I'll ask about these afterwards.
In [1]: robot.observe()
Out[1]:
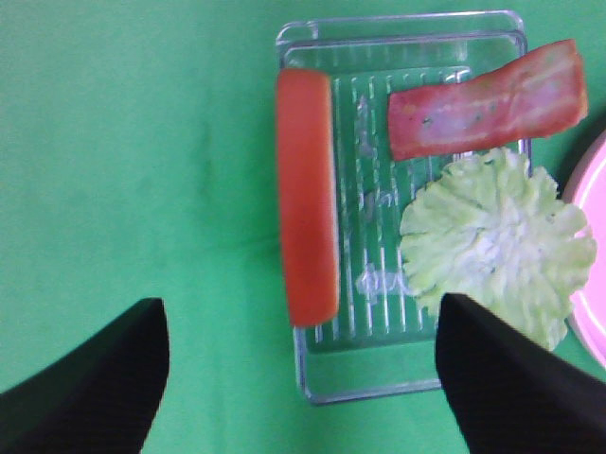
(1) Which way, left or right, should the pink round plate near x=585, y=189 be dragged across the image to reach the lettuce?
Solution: left
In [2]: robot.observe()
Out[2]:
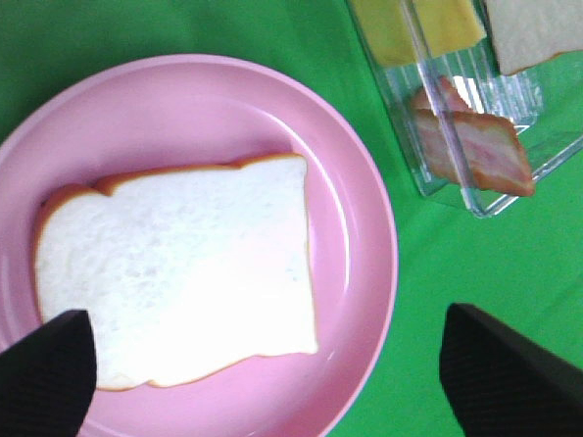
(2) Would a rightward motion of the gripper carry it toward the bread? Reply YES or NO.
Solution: NO
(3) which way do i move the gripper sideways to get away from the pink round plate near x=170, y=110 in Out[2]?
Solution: right
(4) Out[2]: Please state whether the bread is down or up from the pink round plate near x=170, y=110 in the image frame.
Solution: down
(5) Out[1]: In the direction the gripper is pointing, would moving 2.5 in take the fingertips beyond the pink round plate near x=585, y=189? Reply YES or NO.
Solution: NO
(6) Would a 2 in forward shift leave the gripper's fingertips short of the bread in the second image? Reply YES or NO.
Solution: YES
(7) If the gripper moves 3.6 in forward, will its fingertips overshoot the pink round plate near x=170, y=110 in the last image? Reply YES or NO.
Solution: NO
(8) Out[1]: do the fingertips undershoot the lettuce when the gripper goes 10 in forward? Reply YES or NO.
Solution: NO
